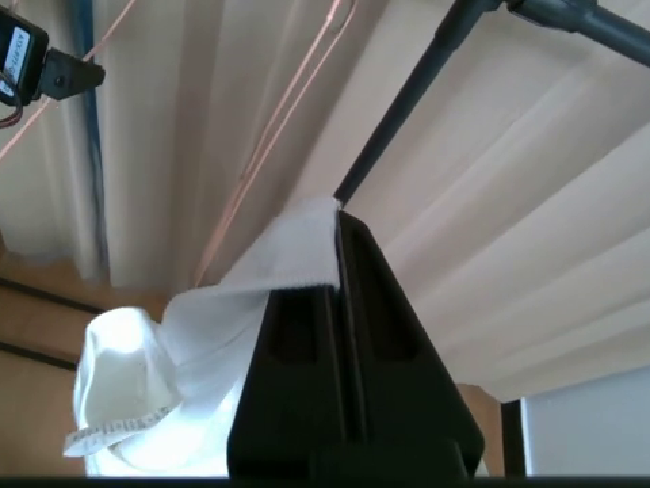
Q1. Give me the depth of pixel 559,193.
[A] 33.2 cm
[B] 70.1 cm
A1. B

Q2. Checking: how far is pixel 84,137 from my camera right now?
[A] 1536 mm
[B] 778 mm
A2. B

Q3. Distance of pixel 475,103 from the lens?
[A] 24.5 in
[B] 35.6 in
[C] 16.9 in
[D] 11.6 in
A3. A

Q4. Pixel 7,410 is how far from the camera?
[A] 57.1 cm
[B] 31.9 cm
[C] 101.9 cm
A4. C

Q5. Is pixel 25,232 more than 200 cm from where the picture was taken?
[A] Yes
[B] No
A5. B

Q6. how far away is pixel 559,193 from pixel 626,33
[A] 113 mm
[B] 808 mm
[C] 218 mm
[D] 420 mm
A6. D

